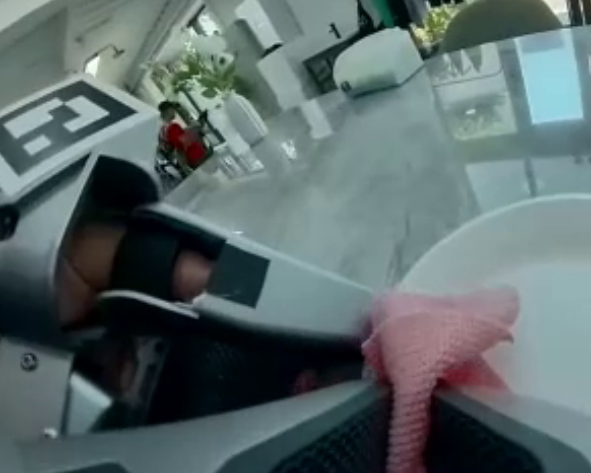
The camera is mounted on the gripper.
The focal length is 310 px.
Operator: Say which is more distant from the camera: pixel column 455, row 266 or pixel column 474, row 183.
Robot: pixel column 474, row 183
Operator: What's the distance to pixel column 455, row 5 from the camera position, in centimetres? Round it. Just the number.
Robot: 203
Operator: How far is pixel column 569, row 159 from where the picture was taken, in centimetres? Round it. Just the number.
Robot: 14
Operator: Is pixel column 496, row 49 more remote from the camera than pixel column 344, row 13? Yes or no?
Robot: no
